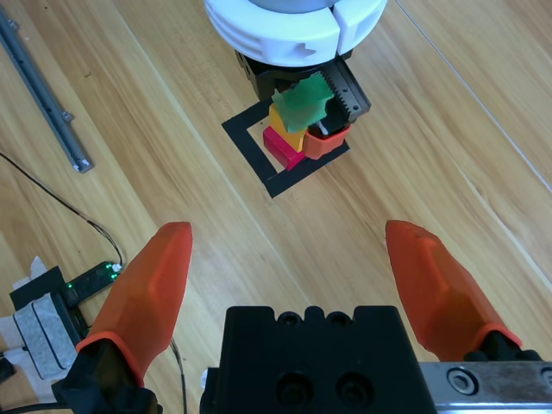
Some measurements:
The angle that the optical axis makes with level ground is 80 deg.
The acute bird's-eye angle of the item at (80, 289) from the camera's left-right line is 31 deg.
